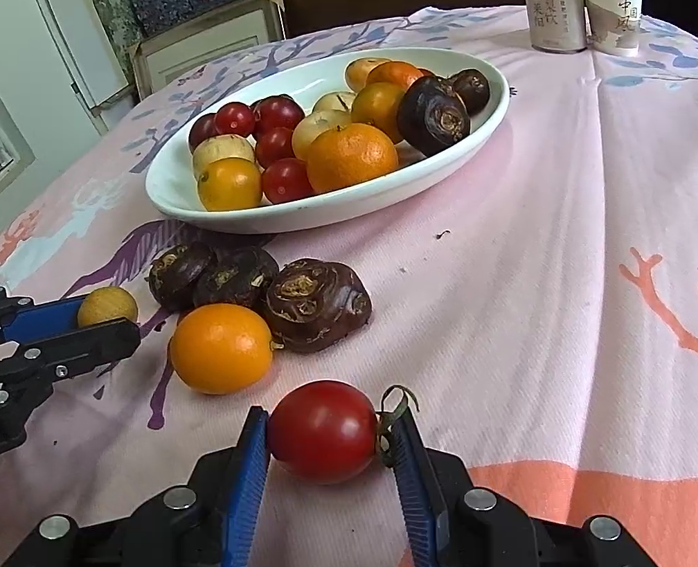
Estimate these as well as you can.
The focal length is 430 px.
Question: Need to know the nearer one: the point at <132, 468> or the red tomato located at <324, 428>.
Answer: the red tomato located at <324, 428>

Question: Need to know the nearer one: the point at <325, 385> or the point at <62, 22>.
Answer: the point at <325, 385>

Question: Need to know the nearer one: the point at <327, 312> or the point at <212, 196>.
Answer: the point at <327, 312>

Question: Need to know the nearer one: the point at <206, 37> or the point at <295, 493>.
Answer: the point at <295, 493>

Question: Tell me how far it is between the point at <325, 385> and the red tomato located at <324, 428>.
Answer: approximately 13 millimetres

